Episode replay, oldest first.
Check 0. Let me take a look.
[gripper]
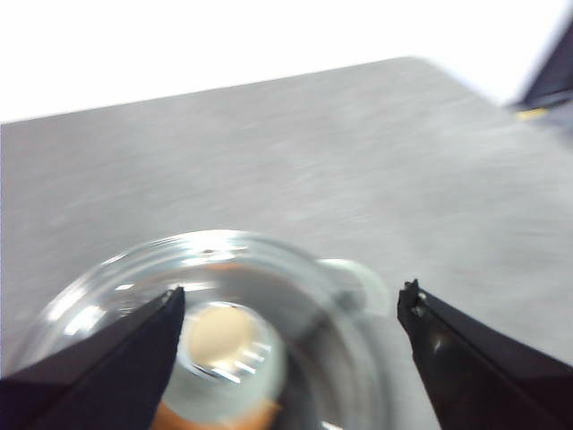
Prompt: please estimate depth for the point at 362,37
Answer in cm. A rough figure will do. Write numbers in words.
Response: eighty-eight centimetres

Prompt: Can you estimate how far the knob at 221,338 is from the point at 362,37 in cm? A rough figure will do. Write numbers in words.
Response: eighty-three centimetres

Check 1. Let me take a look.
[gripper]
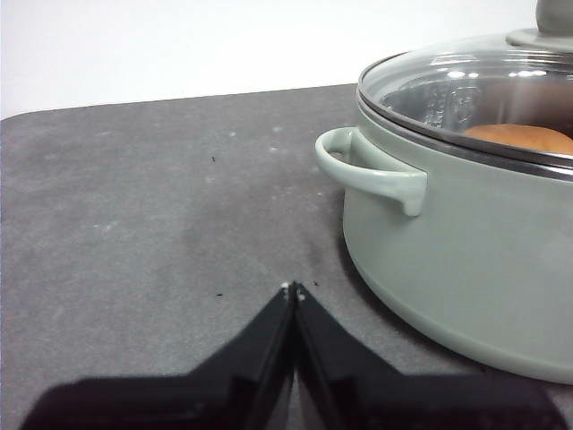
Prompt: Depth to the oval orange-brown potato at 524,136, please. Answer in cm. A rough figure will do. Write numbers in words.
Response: thirty centimetres

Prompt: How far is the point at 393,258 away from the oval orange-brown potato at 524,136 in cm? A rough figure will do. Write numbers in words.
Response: sixteen centimetres

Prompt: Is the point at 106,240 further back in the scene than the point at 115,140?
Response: no

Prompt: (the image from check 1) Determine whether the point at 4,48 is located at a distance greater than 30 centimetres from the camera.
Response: yes

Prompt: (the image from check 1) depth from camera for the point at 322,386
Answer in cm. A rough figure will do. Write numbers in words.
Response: eight centimetres

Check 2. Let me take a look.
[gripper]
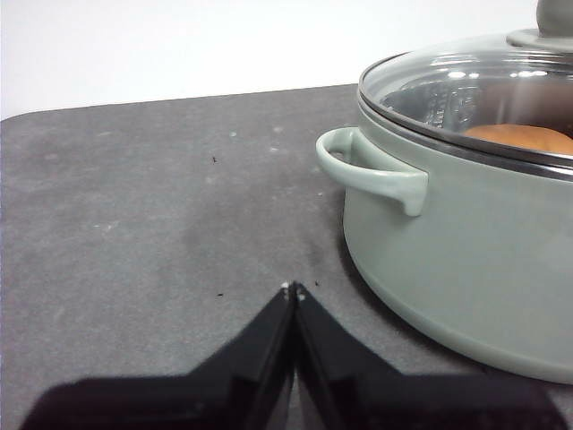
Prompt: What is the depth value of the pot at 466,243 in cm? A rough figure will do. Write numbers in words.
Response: nineteen centimetres

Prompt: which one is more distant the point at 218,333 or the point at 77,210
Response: the point at 77,210

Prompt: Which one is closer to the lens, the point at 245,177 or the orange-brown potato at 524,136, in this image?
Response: the orange-brown potato at 524,136

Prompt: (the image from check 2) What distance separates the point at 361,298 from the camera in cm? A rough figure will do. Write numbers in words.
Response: twenty-nine centimetres

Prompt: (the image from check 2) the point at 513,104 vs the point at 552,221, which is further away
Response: the point at 513,104

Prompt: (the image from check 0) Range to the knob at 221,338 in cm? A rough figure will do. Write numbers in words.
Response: twenty-one centimetres

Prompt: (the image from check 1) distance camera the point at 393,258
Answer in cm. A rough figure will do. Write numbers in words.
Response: twenty-three centimetres

